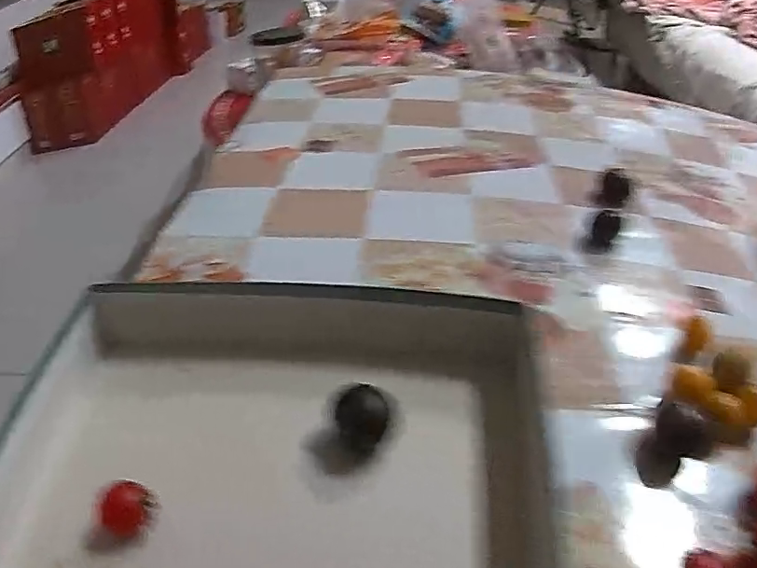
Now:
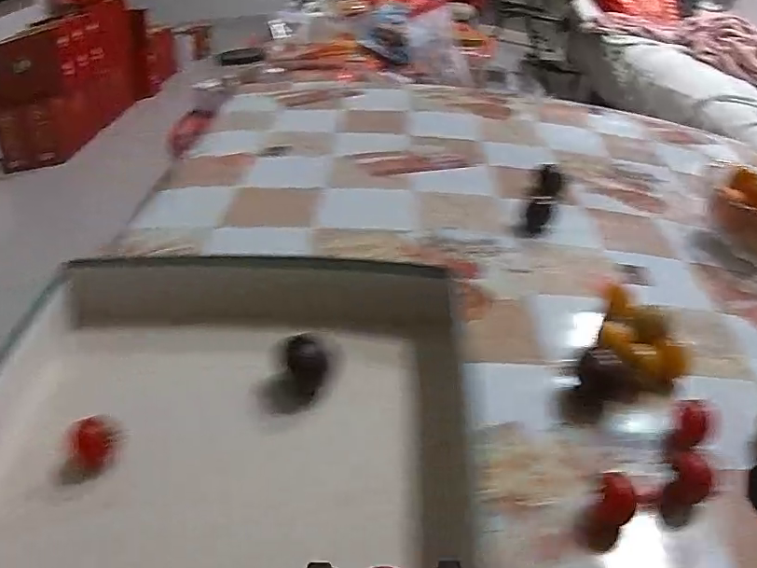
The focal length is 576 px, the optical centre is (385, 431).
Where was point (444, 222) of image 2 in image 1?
[506, 234]
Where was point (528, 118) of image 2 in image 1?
[586, 111]
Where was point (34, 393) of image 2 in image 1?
[59, 437]
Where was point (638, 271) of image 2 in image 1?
[713, 296]
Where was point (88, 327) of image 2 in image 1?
[117, 357]
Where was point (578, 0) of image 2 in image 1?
out of view
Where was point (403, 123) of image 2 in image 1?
[455, 115]
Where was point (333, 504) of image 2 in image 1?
out of view
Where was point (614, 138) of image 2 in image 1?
[677, 135]
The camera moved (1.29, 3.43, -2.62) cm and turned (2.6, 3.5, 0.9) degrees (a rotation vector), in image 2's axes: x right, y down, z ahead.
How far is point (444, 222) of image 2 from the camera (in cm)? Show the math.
Same point in image 1: (506, 234)
Lens distortion: too large to triangulate
Estimated depth ≈ 37.2 cm
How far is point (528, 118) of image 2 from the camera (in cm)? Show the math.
Same point in image 1: (586, 111)
Lens distortion: too large to triangulate
Estimated depth ≈ 53.2 cm
